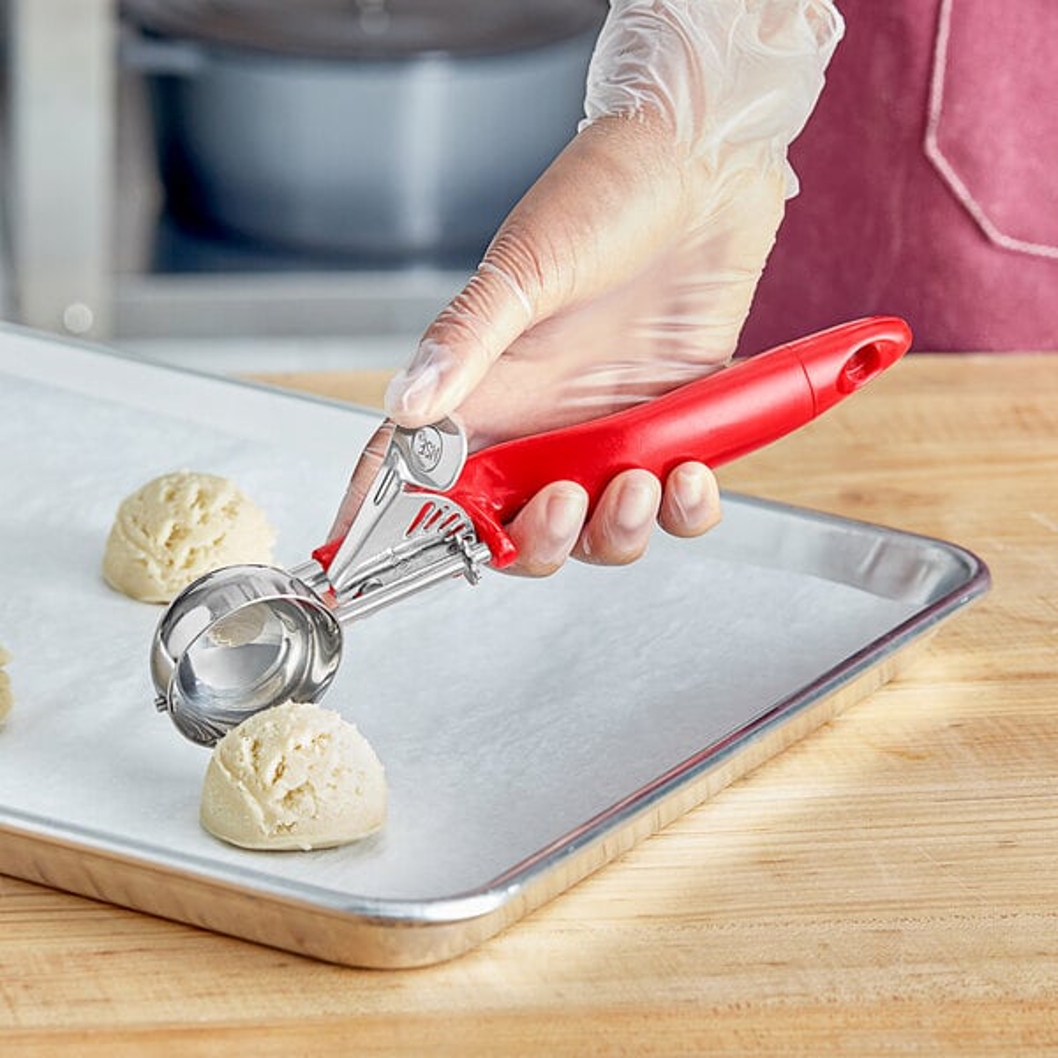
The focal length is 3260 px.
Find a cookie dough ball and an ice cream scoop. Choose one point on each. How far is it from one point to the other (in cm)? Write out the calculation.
Cookie dough ball: pixel (293, 782), depth ≈ 78.5 cm
Ice cream scoop: pixel (464, 519), depth ≈ 83.5 cm
Gap in the image plane ≈ 7.5 cm
Depth gap = 83.5 - 78.5 = 5.0 cm
Distance = √(gap in the image plane² + depth gap²) = √(7.5² + 5.0²) = 9.0 cm
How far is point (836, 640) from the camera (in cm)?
90.3
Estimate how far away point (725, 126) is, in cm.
93.5
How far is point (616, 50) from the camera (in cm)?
94.5
